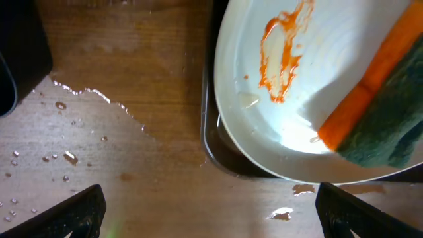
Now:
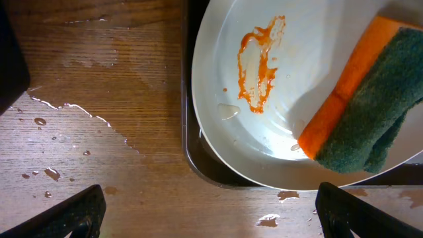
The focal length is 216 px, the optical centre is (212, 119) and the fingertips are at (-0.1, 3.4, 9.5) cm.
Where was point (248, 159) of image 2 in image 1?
[266, 150]
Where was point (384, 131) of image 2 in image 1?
[415, 125]
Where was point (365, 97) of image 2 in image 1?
[395, 87]
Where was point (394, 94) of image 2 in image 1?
out of view
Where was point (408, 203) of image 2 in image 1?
out of view
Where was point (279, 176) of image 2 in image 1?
[298, 168]
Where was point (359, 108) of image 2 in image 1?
[388, 99]
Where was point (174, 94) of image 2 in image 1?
[192, 82]
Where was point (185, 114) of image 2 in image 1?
[205, 101]
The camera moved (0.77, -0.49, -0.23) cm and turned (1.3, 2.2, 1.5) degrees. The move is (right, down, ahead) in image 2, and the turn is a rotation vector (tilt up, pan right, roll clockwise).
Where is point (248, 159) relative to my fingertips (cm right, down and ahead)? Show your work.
Match in image 1: (266, 150)
Lens distortion: small
Corrected for the turn = (266, 150) rotated by (-1.3, -2.2, -1.5) degrees = (258, 153)
Disparity in x = 258 - 248 = 10 px
Pixels from centre = 258 - 212 = 46 px
Depth = (focal length · move right - pixels from centre · move ahead) / disparity = (216 · 0.77 - 46 · (-0.23)) / 10 = (166.32 - (-10.58)) / 10 = 176.9 / 10 = 17.7 cm
Right of the camera = (x - centre x) · depth / focal length = (248 - 212) · 17.7 / 216 = 2.9 cm
Down from the camera = (y - centre y) · depth / focal length = (159 - 119) · 17.7 / 216 = 3.3 cm
From the fingertips = (right, down, depth) - fingertips = (2.9, 3.3, 17.7) - (-0.1, 3.4, 9.5) = (3.0, -0.1, 8.2) cm
Would closing now pinch that exact spot? no
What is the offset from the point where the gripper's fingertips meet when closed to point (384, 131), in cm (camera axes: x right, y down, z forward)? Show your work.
Match in image 1: (415, 125)
Lens distortion: small
Corrected for the turn = (415, 125) rotated by (-1.3, -2.2, -1.5) degrees = (400, 125)
Disparity in x = 400 - 384 = 16 px
Pixels from centre = 400 - 212 = 188 px
Depth = (focal length · move right - pixels from centre · move ahead) / disparity = (216 · 0.77 - 188 · (-0.23)) / 16 = (166.32 - (-43.24)) / 16 = 209.56 / 16 = 13.1 cm
Right of the camera ≈ 10.6 cm
Down from the camera ≈ 0.8 cm
From the fingertips = (right, down, depth) - fingertips = (10.6, 0.8, 13.1) - (-0.1, 3.4, 9.5) = (10.7, -2.6, 3.6) cm
Would closing now pinch that exact spot? no
